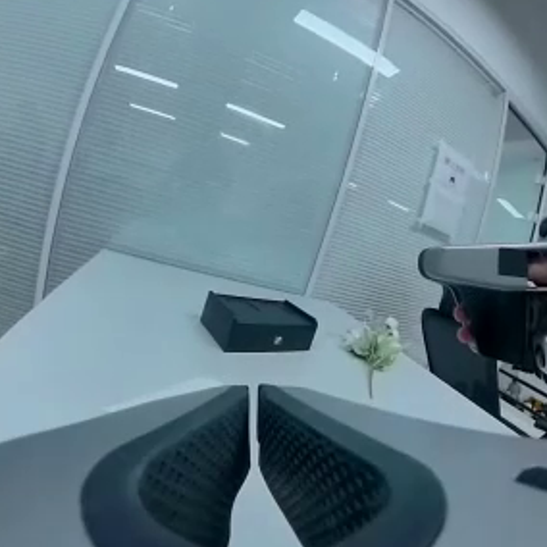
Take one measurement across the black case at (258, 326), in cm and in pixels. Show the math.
Real size ≈ 28.6 cm
Opposite edges: (200, 319), (315, 334)
Size in pixels = √((315 − 200)² + (334 − 319)²) = 116 px
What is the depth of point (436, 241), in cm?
163.2
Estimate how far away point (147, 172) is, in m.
1.078
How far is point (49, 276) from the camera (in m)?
1.023
